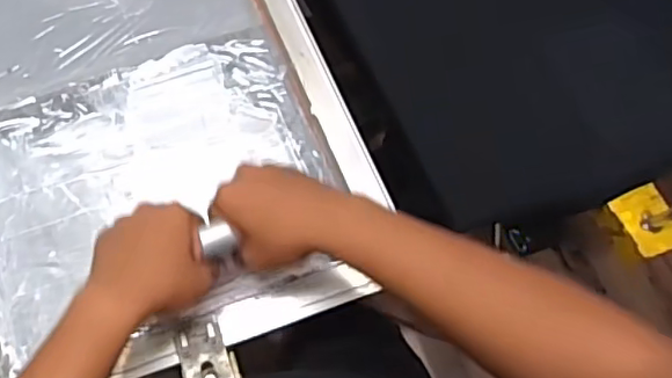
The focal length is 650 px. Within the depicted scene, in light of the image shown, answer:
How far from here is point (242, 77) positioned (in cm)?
74.9

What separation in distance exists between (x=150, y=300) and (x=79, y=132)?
31.1cm

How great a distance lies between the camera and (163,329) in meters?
0.635

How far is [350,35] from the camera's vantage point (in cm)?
81.4

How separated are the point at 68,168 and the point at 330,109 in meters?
0.303

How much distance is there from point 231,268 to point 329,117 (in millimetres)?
213

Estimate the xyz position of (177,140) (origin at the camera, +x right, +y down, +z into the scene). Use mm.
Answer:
(-183, -55, 715)

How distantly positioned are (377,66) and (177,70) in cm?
24.1

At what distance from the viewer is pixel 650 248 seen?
2.601ft

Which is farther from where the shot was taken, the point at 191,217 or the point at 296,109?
the point at 296,109

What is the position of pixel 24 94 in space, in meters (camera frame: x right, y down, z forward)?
(-0.373, -0.111, 0.710)

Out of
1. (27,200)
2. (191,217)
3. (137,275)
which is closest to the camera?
(137,275)

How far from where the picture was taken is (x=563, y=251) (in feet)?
5.307

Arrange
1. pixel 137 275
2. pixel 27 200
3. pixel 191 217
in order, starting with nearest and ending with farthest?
pixel 137 275
pixel 191 217
pixel 27 200

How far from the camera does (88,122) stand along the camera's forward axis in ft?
2.328

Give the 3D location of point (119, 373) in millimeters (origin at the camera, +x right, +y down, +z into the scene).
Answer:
(-206, 172, 603)

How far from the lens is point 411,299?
1.582 feet

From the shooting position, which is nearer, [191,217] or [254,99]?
[191,217]

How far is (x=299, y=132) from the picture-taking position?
29.04 inches

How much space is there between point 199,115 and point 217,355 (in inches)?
10.40

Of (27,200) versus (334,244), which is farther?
(27,200)

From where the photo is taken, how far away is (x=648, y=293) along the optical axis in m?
1.610

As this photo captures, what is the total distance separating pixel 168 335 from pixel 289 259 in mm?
186
